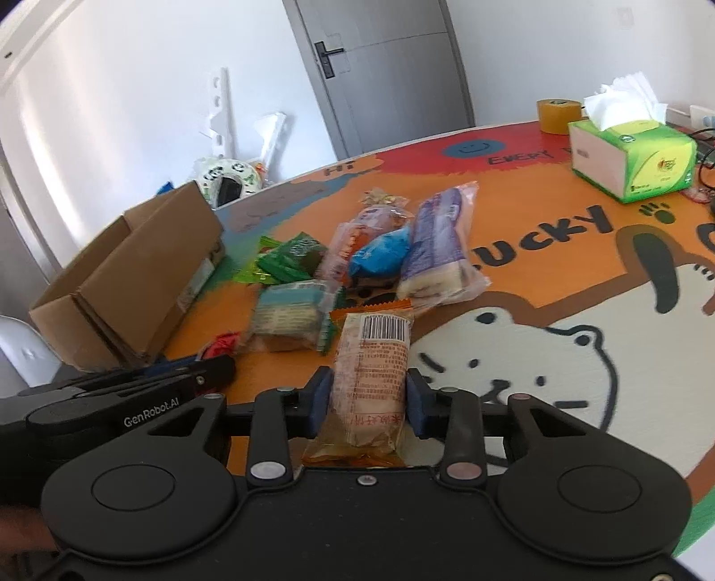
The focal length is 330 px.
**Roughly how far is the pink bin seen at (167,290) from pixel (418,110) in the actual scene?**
The camera can't see the pink bin from here.

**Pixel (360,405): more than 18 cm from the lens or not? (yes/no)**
no

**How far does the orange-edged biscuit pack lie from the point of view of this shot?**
The camera is separated from the orange-edged biscuit pack by 13.1 cm.

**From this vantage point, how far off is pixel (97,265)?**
Pixel (97,265) is at a depth of 31.2 cm.

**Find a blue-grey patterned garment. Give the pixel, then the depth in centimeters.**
I don't see the blue-grey patterned garment anywhere in the frame.

